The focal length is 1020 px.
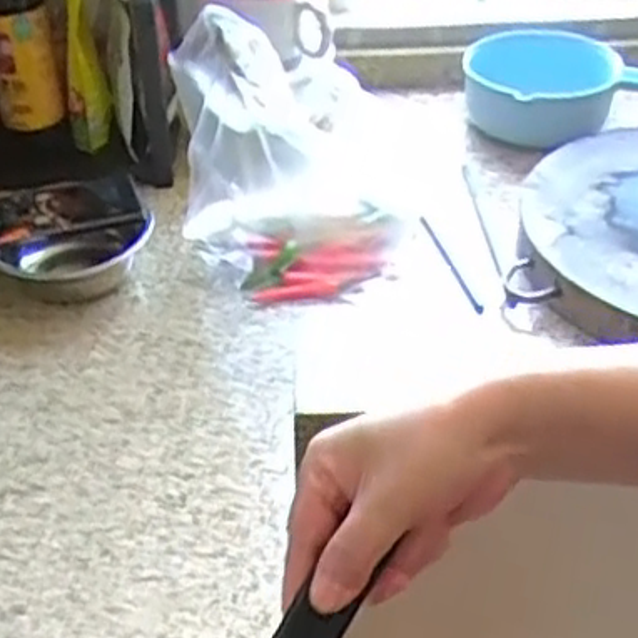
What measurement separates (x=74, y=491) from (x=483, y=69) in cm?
70.5

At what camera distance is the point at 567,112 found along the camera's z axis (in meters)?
1.08

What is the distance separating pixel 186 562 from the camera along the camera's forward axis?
69.4 cm

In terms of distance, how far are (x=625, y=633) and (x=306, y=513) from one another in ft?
2.91

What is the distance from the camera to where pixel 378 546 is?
0.43 m

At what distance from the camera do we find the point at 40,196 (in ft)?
3.02

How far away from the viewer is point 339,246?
37.08 inches

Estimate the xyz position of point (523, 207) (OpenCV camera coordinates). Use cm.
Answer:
(19.4, -10.5, 97.1)

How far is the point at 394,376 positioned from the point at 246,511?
0.22 m

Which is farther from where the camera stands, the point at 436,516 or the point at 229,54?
the point at 229,54

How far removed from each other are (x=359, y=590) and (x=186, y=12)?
0.83 metres

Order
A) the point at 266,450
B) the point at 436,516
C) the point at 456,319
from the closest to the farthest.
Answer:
the point at 436,516, the point at 266,450, the point at 456,319

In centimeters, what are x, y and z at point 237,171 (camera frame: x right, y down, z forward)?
(-7.0, -12.8, 87.8)

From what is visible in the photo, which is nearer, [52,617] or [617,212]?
[52,617]

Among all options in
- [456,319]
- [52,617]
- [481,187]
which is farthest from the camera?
[481,187]

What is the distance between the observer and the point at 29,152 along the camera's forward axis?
1.07 meters

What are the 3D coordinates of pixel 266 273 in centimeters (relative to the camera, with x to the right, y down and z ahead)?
(-4.7, -4.1, 90.4)

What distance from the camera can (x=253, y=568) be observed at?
690 millimetres

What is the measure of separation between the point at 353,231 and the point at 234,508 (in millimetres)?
322

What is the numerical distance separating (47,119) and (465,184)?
43.6 centimetres

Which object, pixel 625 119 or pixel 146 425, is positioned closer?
pixel 146 425

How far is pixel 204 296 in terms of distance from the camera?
36.20 inches

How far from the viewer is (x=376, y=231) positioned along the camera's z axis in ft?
3.14
